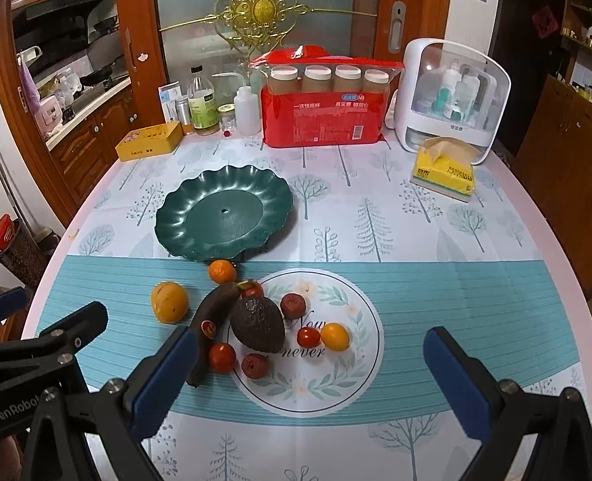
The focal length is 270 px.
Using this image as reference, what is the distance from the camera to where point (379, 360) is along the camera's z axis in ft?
0.97

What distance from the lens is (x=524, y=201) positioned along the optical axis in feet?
1.61

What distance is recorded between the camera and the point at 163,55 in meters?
0.57

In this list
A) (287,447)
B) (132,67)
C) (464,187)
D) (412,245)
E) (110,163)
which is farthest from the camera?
(110,163)

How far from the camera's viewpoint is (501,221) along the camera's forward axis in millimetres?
445

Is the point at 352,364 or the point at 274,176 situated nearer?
the point at 352,364

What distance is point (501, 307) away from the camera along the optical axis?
1.065 feet

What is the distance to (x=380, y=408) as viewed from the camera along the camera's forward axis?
25.6cm

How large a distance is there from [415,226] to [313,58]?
387 mm

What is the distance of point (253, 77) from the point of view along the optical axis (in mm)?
672

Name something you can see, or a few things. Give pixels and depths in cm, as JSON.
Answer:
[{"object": "green plate", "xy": [223, 220], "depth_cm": 44.7}, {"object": "avocado", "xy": [258, 323], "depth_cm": 28.2}]

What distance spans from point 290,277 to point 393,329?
15.9 cm

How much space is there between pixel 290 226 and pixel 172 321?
0.24 m

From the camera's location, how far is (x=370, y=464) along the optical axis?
21.1cm

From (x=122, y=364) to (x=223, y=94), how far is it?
2.135 ft

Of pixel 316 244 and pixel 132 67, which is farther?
pixel 132 67

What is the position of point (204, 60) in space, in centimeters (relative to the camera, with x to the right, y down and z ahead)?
(-26.7, -51.4, 61.1)

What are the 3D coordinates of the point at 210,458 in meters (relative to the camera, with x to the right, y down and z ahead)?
(-0.101, 0.243, 0.218)
